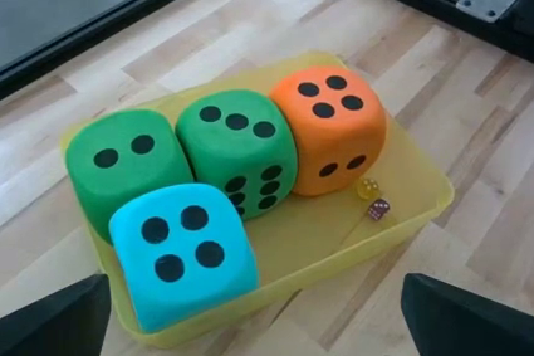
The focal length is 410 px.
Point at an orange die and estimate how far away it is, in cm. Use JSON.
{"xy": [326, 100], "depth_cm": 31.6}
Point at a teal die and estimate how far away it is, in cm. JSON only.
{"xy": [181, 243], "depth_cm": 24.3}
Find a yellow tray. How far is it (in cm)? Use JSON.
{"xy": [317, 234], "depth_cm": 34.7}
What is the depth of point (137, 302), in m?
0.236
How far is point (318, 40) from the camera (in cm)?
48.2
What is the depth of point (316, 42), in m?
0.481
